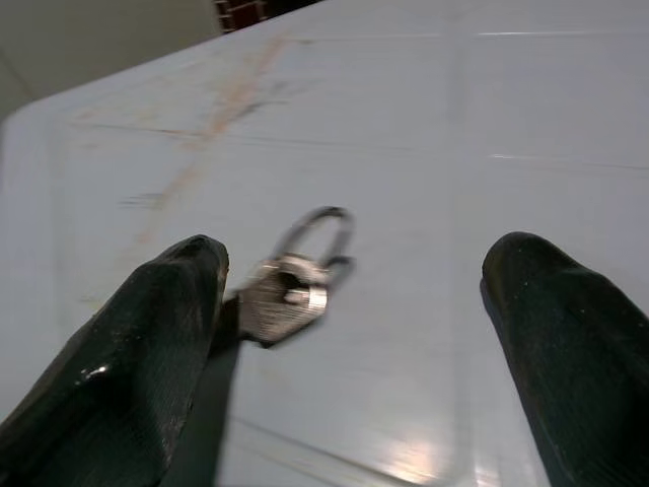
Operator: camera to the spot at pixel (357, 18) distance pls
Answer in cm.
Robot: 26.6 cm
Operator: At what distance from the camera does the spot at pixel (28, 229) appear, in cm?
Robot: 15.9 cm
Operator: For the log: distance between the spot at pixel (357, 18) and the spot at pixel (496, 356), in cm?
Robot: 24.3 cm
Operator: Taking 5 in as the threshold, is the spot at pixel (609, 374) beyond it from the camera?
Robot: no
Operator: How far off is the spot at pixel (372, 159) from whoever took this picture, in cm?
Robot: 15.5 cm
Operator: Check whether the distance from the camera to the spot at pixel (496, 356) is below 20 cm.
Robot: yes
